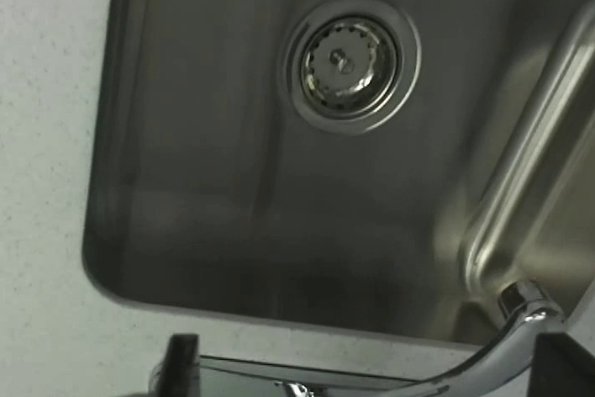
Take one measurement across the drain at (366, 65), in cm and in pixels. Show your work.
Real size ≈ 11.3 cm
Endpoints: (285, 65), (418, 65)
Size in pixels = 418 − 285 = 133 px
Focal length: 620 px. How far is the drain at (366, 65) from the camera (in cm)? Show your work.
Depth = focal length × real size ÷ size in pixels = 620 × 11.3 ÷ 133 = 52.7 cm
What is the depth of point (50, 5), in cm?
32.7
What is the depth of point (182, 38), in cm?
47.3
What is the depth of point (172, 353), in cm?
14.1
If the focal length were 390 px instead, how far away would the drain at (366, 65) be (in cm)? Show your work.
Depth = focal length × real size ÷ size in pixels = 390 × 11.3 ÷ 133 = 33.1 cm
